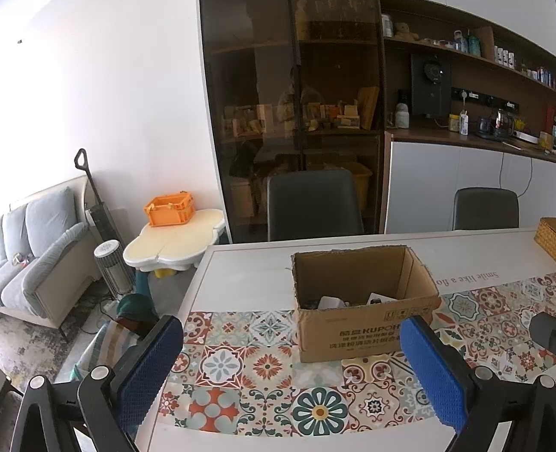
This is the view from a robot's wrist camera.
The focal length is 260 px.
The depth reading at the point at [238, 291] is 64.3 centimeters.
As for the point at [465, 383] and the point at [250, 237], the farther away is the point at [250, 237].
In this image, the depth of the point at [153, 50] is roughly 128.8 centimeters.
